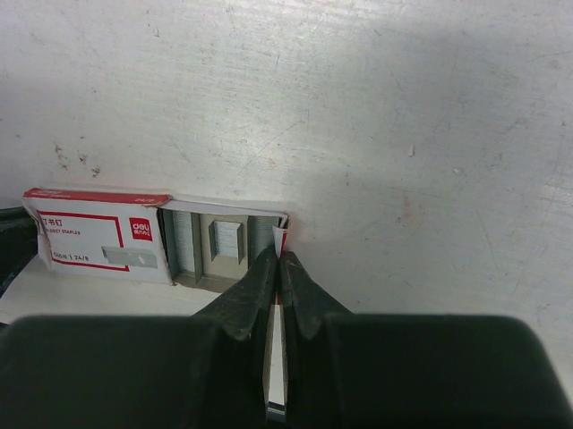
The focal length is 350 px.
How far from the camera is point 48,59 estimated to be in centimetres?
13.5

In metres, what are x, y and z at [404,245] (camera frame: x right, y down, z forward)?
(0.046, 0.012, 0.137)

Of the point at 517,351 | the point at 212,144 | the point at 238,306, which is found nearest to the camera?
the point at 517,351

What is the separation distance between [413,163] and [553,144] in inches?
1.70

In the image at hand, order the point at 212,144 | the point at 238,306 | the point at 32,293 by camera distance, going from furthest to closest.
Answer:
the point at 32,293, the point at 212,144, the point at 238,306

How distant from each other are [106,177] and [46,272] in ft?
0.247

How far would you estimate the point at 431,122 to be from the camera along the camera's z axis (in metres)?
0.117

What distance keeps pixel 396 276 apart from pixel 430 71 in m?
0.078

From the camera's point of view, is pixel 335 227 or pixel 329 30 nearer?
pixel 329 30

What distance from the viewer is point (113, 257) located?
0.518 feet

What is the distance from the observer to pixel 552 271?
12.9 cm

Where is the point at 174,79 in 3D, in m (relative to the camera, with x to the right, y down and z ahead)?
(-0.041, -0.049, 0.129)

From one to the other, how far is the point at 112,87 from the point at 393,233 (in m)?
0.122

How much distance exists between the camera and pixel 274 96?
0.407ft

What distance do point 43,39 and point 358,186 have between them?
0.132 m

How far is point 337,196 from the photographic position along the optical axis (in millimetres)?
134

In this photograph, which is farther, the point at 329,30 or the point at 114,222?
the point at 114,222

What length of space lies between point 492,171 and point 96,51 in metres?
0.149

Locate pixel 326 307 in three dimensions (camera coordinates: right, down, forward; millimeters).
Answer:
(10, 23, 84)

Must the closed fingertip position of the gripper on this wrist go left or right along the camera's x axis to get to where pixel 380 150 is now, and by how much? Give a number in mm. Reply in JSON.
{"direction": "right", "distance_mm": 37}

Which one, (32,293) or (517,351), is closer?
(517,351)

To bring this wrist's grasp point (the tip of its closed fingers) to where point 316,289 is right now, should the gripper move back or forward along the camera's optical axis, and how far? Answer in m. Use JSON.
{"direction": "back", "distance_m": 0.051}

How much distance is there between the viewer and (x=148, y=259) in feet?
0.508

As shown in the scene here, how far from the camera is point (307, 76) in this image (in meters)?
0.119

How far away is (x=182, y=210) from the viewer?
0.145 meters

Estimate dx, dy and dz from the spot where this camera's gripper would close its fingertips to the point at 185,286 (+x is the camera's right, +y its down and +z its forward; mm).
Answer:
(-43, 15, 14)

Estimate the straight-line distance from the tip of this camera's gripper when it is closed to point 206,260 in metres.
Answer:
0.034
